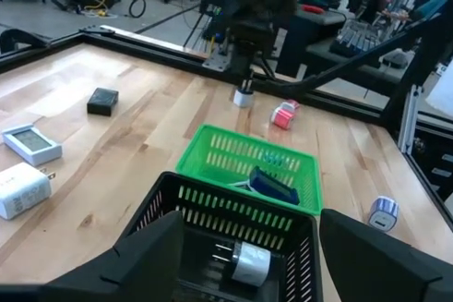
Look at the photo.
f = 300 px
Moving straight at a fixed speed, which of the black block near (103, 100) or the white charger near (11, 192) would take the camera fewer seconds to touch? the white charger
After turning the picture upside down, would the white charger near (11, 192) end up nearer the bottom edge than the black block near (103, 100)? no
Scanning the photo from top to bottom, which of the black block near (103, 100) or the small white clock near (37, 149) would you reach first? the black block
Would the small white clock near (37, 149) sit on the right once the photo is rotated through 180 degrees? yes
